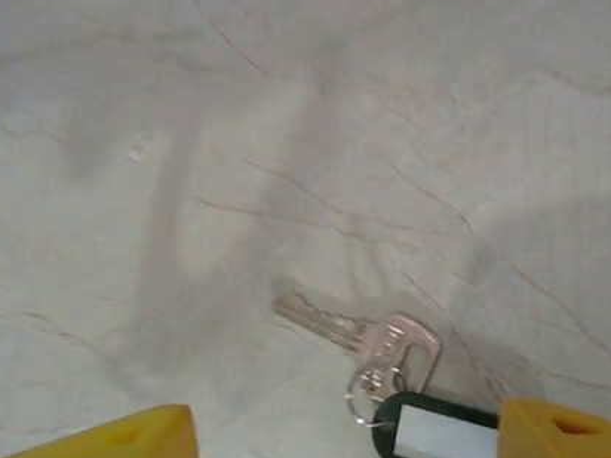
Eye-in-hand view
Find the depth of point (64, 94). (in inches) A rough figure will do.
9 in
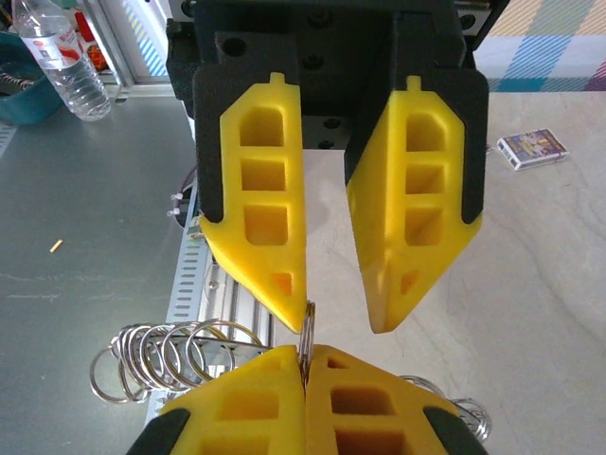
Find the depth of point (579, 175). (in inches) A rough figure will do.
23 in
